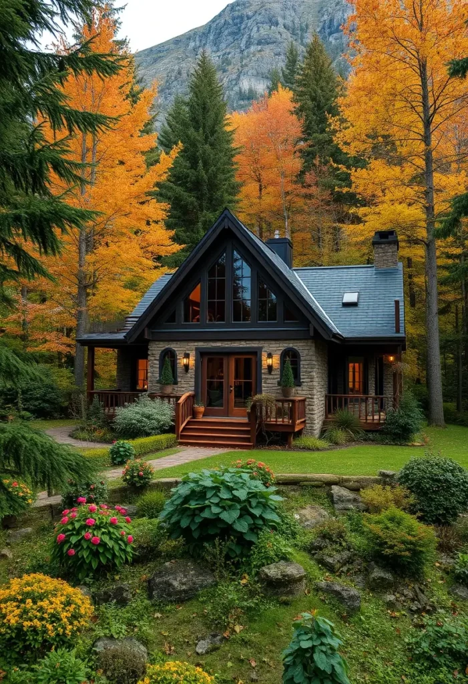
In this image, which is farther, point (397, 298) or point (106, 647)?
point (397, 298)

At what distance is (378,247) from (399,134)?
4.18 meters

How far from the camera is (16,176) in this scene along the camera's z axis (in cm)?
439

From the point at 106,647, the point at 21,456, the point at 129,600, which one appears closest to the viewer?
the point at 21,456

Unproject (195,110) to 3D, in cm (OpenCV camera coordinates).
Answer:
(-221, -1345, 2731)

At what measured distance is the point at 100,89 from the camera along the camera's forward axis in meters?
16.8

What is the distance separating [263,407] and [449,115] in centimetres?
1208

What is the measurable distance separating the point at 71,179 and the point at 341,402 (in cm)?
1309

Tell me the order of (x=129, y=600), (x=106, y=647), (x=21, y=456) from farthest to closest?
(x=129, y=600)
(x=106, y=647)
(x=21, y=456)

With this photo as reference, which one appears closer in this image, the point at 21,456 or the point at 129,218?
the point at 21,456

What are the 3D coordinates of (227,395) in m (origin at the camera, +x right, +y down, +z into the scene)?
(-0.21, 1.69, 14.80)

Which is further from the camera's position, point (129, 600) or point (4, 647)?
point (129, 600)

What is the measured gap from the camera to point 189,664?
423 cm

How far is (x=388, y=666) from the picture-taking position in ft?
15.0

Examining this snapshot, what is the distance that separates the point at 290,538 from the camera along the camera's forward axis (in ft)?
21.0

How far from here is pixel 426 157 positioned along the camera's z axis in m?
16.7

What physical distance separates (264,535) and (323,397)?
967 centimetres

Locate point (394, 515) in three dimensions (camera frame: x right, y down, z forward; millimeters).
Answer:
(2092, 2262, 6133)

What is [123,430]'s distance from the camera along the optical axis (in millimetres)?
13625

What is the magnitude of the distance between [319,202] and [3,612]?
25.5m

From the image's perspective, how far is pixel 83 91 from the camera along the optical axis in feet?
54.9

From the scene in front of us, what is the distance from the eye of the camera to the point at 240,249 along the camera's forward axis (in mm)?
14648

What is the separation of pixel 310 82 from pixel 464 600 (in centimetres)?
2988
